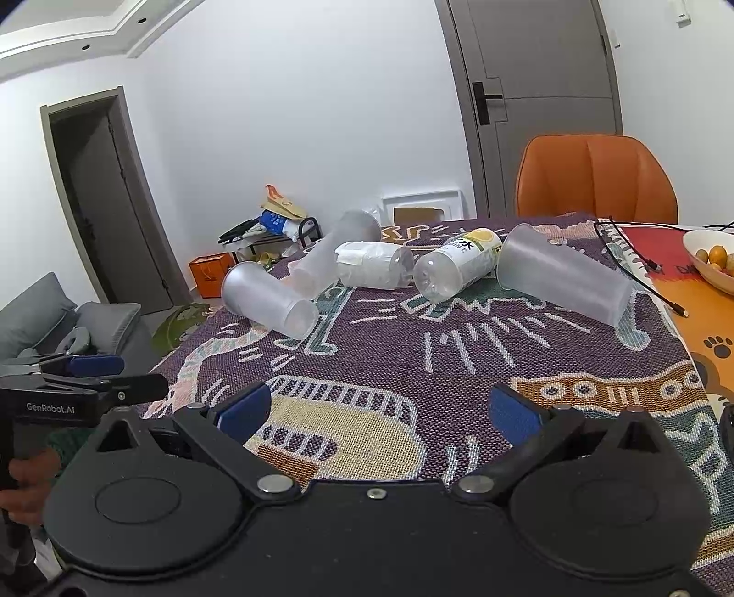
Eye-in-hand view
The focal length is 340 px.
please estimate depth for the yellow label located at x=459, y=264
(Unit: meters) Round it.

0.39 meters from the camera.

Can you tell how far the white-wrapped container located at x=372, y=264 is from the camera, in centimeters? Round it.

I'd say 45 centimeters.

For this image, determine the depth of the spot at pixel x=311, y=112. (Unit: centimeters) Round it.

The spot at pixel x=311, y=112 sits about 171 centimeters away.

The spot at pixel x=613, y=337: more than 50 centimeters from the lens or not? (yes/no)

No

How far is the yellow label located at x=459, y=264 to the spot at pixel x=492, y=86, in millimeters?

It comes to 1477 millimeters.

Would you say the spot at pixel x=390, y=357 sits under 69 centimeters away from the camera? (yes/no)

Yes

